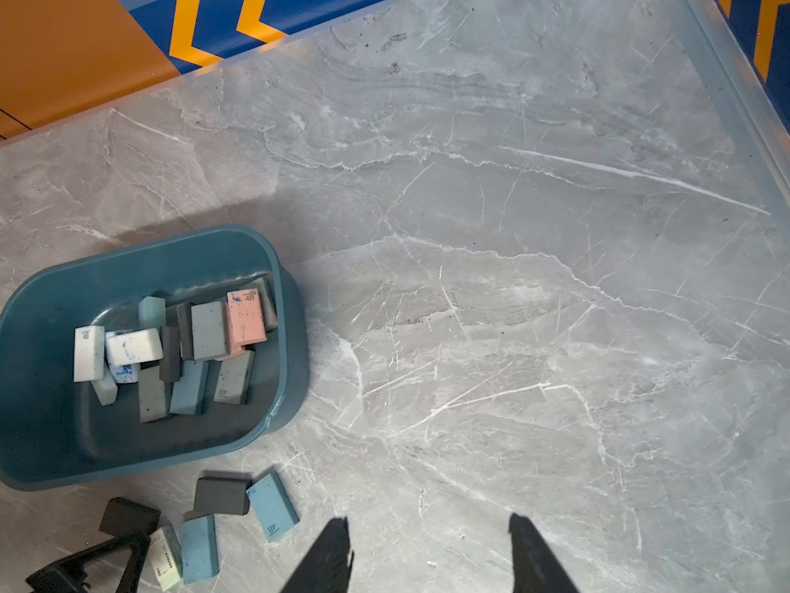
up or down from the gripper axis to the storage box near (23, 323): down
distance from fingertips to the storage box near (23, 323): 0.410 m
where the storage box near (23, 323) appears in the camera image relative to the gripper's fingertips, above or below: above
